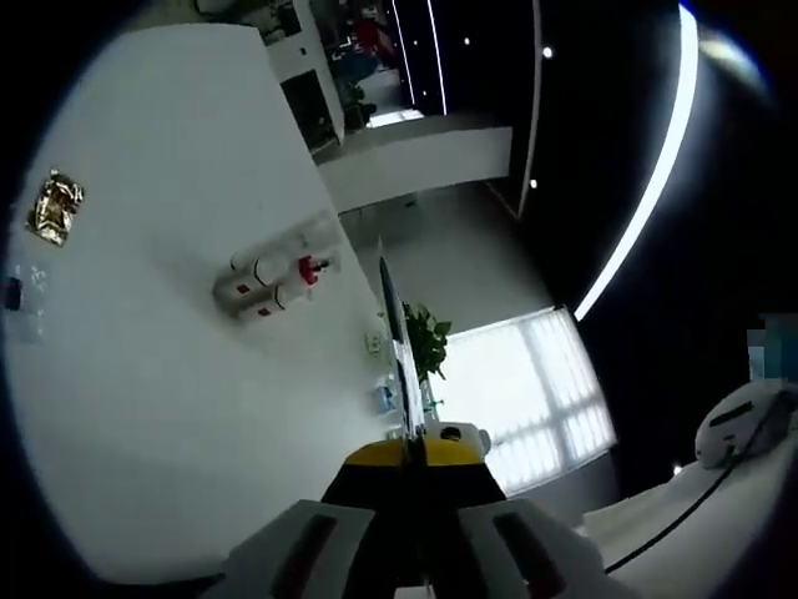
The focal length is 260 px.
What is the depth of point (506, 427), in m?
2.207
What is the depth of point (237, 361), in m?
0.301
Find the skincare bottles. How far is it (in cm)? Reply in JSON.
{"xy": [269, 282], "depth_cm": 29.0}
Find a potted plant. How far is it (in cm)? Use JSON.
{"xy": [428, 338], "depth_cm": 115.3}
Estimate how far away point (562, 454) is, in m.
1.974
